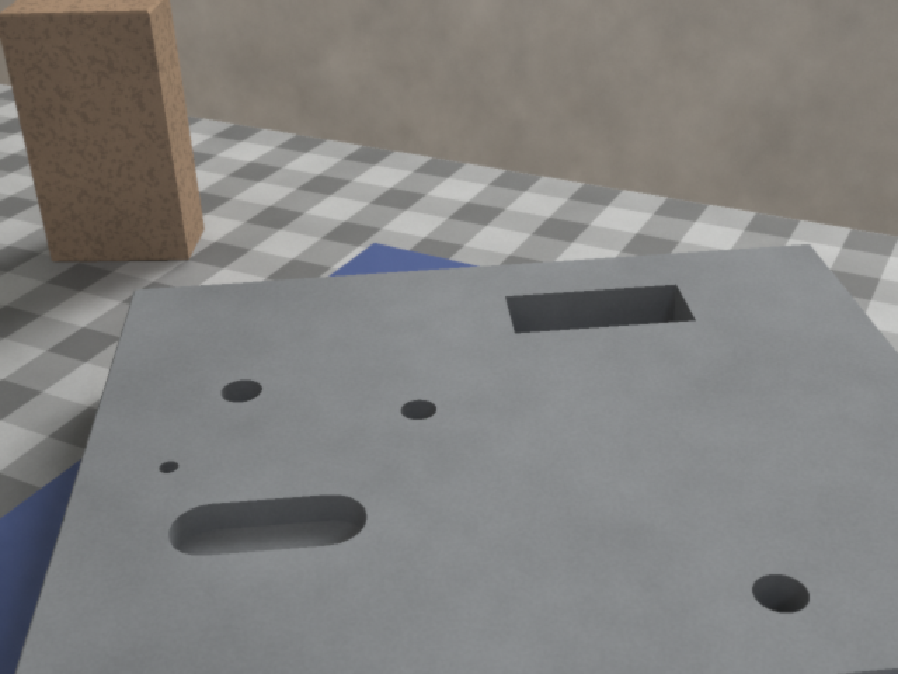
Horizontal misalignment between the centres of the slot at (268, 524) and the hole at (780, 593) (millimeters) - 94 millimeters
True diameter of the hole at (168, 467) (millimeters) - 4 millimeters
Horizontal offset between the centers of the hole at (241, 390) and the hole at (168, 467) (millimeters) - 30 millimeters
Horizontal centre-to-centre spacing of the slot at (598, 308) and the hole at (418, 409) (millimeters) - 61 millimeters
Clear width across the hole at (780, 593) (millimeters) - 10 millimeters
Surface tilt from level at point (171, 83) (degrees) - 90°
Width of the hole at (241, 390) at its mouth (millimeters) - 9 millimeters
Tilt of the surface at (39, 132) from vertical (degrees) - 0°
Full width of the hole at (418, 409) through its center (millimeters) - 8 millimeters
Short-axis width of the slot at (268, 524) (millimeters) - 15 millimeters
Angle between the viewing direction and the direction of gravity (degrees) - 59°
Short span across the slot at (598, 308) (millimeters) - 19 millimeters
